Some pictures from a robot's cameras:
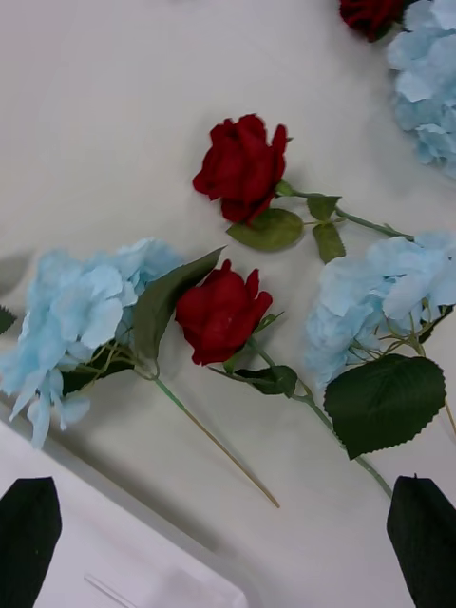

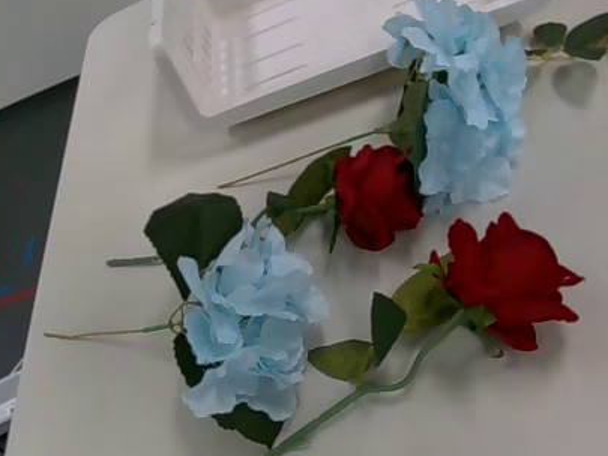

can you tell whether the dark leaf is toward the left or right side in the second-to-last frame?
Right
